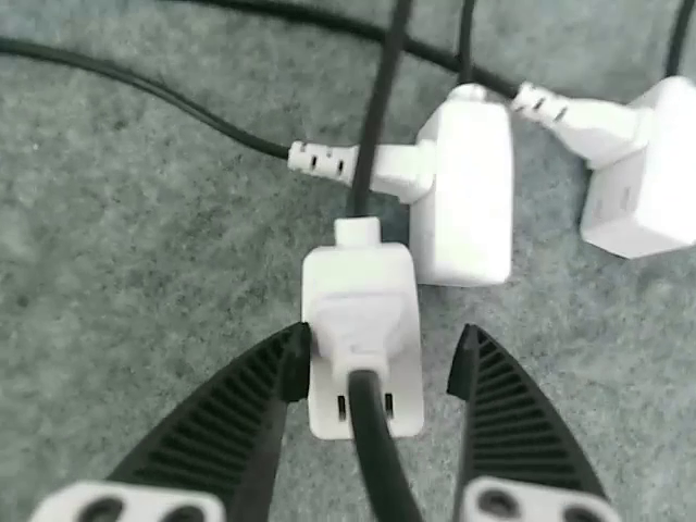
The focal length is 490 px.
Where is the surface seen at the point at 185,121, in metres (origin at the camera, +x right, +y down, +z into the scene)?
(-0.045, -0.038, 0.142)

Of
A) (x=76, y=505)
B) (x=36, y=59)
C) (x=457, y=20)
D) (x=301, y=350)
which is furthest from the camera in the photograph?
(x=457, y=20)

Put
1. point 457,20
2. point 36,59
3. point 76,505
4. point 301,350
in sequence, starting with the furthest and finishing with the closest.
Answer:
point 457,20
point 36,59
point 301,350
point 76,505

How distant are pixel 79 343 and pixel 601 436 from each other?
0.161 m

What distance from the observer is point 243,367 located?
109 mm

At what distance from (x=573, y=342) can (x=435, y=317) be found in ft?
0.157

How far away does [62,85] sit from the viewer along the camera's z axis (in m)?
0.137

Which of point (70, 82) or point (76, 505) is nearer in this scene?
point (76, 505)

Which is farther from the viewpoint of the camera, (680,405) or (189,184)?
(680,405)

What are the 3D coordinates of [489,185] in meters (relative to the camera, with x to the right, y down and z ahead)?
(0.037, -0.018, 0.125)

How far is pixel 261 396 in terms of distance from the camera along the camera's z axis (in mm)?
102

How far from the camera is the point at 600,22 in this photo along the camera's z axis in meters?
0.172

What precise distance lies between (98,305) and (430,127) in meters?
0.102

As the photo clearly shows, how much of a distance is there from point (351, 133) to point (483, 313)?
70 mm

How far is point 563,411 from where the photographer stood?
0.524 feet

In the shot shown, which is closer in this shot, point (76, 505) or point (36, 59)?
point (76, 505)

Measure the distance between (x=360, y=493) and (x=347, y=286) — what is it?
6.8 centimetres

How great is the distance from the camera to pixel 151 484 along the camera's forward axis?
7.8 cm

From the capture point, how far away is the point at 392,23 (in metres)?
0.149

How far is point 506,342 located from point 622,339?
0.042 m

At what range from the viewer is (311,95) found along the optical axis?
0.493 feet

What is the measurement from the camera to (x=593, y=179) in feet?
0.527

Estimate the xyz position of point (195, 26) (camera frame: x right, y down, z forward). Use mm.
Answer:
(-43, -67, 145)
